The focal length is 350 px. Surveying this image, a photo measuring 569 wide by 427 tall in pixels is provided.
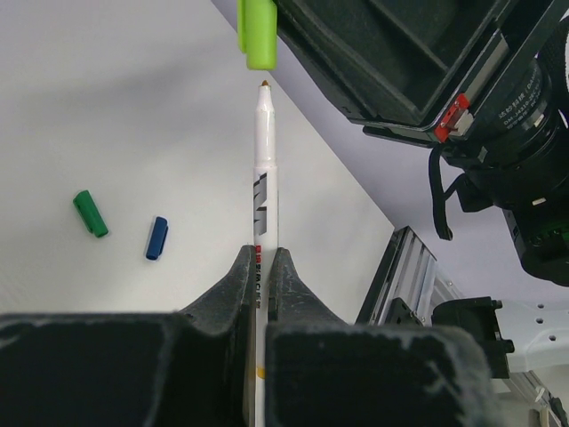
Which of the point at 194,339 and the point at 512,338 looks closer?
the point at 194,339

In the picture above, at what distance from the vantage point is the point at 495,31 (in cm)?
13.4

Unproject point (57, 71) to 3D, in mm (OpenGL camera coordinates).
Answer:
(-225, 143, -342)

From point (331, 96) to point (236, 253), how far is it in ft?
0.82

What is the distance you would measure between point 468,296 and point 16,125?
0.78 metres

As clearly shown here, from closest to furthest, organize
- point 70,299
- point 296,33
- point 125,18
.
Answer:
point 296,33 → point 70,299 → point 125,18

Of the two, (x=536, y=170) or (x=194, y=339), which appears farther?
(x=536, y=170)

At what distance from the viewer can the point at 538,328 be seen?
1.127 ft

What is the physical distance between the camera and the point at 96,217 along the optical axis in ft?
0.96

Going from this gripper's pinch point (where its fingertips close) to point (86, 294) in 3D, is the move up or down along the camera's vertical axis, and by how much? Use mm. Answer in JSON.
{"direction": "down", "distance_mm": 42}

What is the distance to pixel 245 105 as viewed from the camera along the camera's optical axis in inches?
20.56

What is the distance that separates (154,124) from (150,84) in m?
0.06

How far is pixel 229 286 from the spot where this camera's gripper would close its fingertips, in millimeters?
52

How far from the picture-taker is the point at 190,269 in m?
0.34

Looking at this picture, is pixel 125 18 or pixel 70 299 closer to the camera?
pixel 70 299

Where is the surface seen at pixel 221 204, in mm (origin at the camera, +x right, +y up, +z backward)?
(-71, 14, -403)

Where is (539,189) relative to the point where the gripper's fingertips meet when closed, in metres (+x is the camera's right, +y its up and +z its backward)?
(0.149, 0.034, -0.053)

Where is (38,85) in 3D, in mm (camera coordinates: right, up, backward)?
(-229, 122, -322)

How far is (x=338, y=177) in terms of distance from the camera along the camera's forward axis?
60.6 cm

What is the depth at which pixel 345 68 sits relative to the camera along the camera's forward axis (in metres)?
0.13

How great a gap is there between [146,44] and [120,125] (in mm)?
149

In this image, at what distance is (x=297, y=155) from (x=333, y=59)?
42.1 centimetres

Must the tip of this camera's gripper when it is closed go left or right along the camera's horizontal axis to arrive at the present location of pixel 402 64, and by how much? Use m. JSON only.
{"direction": "right", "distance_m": 0.046}

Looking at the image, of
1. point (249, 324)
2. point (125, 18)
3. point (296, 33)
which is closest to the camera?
point (249, 324)

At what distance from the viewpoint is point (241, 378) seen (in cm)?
6.4

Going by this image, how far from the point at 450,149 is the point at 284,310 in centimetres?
15.7

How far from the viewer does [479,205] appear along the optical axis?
0.797ft
